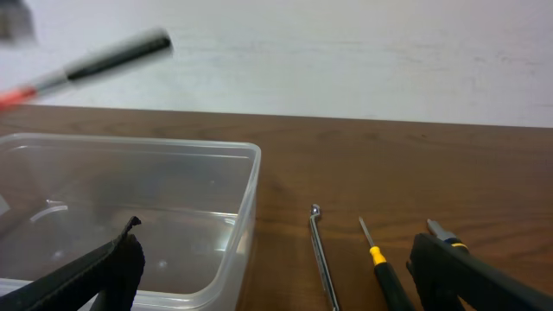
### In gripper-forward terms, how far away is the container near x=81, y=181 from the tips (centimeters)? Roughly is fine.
24 cm

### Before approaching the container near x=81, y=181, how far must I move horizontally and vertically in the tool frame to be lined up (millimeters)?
Left by 253 mm, down by 112 mm

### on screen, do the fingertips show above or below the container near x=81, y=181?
Below

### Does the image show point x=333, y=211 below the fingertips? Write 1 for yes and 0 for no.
0

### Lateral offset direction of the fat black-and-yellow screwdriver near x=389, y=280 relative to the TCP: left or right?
Right

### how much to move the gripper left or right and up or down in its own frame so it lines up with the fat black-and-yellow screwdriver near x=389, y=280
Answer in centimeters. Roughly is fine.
Right by 11 cm, down by 14 cm

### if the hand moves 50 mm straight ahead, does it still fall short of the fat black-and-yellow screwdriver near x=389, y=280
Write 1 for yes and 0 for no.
1

